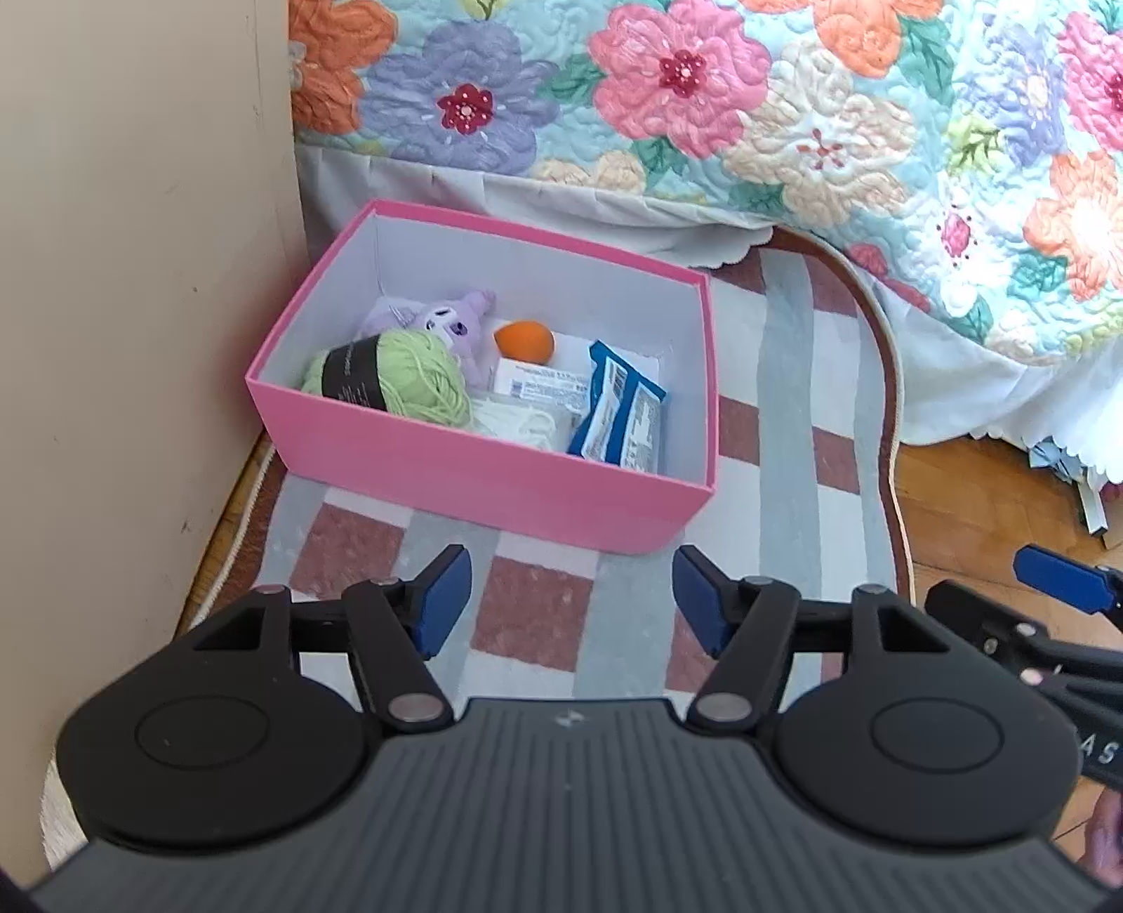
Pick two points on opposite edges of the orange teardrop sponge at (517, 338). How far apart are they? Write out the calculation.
Physical size ≈ 5.2 cm
Edge pixels: (494, 335), (554, 345)
Apparent size = √((554 - 494)² + (345 - 335)²) = 61 px
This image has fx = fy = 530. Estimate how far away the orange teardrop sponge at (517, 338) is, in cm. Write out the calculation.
Depth = focal length · physical size / apparent size = 530 · 5.2 / 61 = 45.2 cm
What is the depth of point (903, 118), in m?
0.28
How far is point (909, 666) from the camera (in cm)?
6.0
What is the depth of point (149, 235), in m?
0.18
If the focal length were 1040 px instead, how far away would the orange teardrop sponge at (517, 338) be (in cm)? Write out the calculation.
Depth = focal length · physical size / apparent size = 1040 · 5.2 / 61 = 88.7 cm
